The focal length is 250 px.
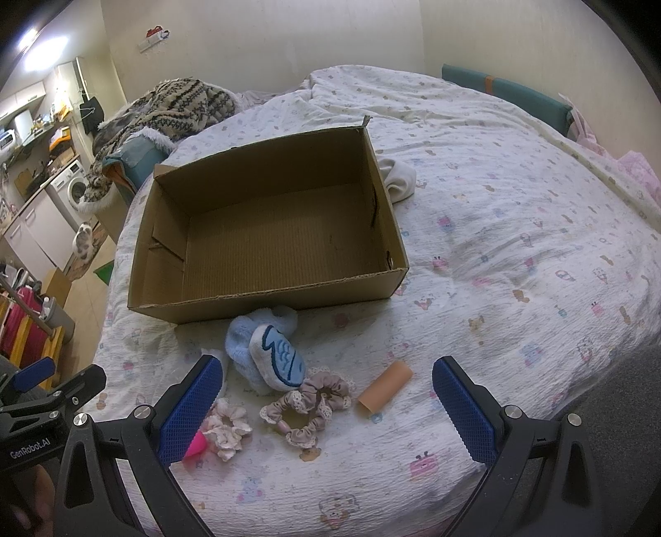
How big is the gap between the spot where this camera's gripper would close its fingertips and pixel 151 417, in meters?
0.09

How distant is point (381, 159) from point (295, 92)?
862 mm

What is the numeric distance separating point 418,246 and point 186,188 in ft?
1.06

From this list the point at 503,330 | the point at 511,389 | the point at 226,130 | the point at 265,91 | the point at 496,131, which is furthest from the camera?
the point at 265,91

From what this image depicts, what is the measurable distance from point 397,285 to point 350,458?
15.9 centimetres

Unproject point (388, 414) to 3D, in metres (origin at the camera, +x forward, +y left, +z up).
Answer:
(0.187, -0.049, -0.105)

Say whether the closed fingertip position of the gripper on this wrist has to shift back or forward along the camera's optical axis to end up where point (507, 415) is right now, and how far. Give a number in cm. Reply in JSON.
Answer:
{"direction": "back", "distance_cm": 7.0}

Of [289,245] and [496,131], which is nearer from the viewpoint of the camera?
[289,245]

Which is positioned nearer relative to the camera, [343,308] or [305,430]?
[305,430]

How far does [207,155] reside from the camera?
0.57 metres

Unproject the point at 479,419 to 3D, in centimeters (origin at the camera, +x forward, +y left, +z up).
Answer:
(6.3, -4.8, -4.3)

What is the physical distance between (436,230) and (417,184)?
0.12 meters

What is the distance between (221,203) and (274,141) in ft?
0.45

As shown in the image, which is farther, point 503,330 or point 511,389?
point 503,330

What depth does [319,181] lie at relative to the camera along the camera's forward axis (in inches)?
12.91

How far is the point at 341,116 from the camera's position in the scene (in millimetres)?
701

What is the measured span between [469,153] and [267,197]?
46.2 centimetres

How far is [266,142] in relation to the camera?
9.88 inches

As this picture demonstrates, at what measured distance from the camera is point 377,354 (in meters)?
0.23

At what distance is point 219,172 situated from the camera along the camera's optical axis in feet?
0.92

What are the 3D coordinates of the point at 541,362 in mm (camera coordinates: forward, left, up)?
(167, -199, -71)

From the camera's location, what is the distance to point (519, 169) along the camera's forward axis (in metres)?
0.41

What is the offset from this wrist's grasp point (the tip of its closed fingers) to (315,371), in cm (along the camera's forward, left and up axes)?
(9.1, 1.3, -4.0)

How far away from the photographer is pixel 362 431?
0.18 m

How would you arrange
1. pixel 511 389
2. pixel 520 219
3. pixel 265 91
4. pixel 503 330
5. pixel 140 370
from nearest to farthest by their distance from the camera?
pixel 511 389
pixel 503 330
pixel 140 370
pixel 520 219
pixel 265 91

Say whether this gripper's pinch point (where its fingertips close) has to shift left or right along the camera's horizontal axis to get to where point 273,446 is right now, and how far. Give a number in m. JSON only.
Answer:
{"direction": "left", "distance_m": 0.049}

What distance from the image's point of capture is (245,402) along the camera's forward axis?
220mm
